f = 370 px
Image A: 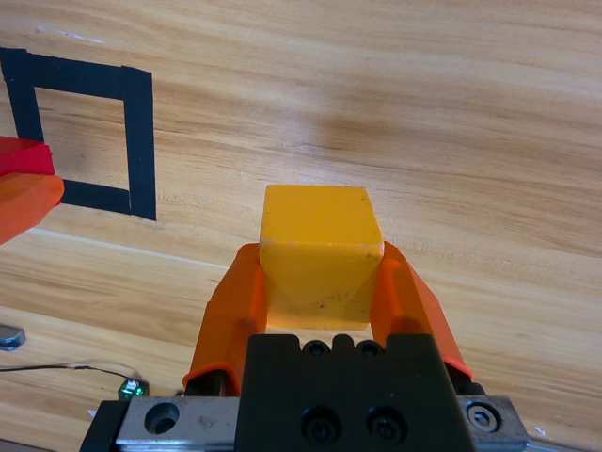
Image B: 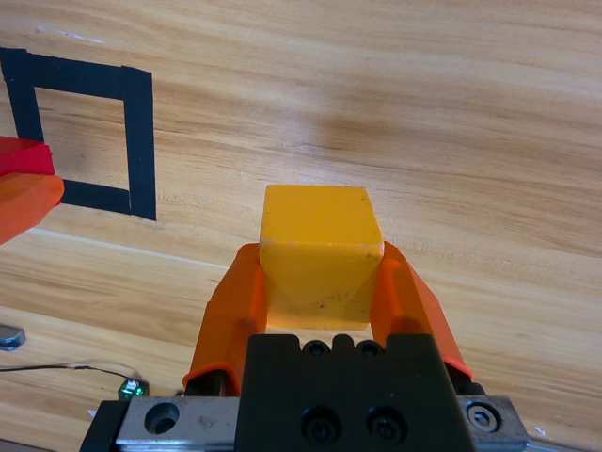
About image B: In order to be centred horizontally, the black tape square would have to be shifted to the right.
